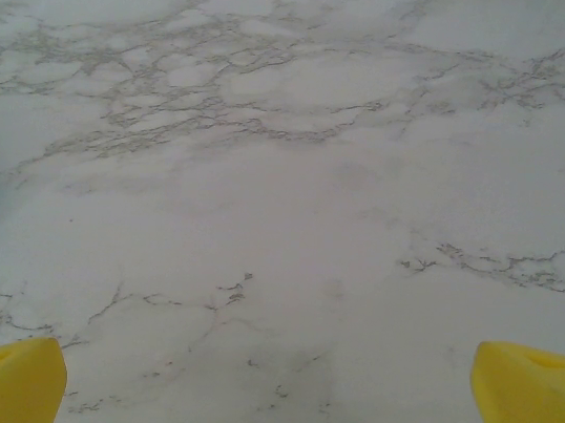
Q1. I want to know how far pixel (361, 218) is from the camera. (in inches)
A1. approximately 7.6 in

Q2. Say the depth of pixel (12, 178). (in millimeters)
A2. approximately 205 mm

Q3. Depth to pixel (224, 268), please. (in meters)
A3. approximately 0.176 m

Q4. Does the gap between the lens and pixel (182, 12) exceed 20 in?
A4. no

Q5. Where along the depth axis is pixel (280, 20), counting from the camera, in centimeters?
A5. approximately 30.3 cm

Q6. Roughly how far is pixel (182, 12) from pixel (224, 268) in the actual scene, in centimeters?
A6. approximately 22.9 cm

